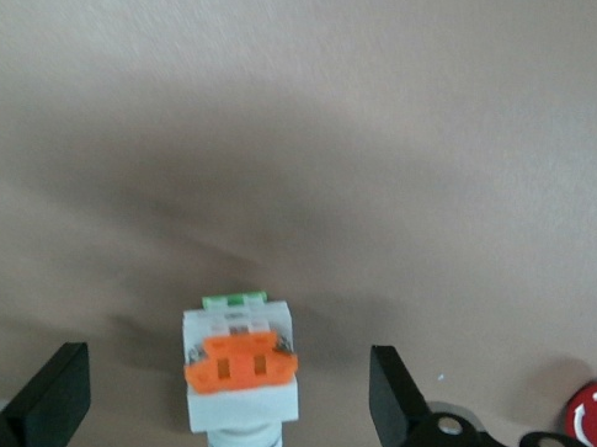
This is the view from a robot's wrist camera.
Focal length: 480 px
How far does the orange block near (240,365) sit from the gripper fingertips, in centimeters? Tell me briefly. The orange block near (240,365) lies roughly 1.2 centimetres from the fingertips.
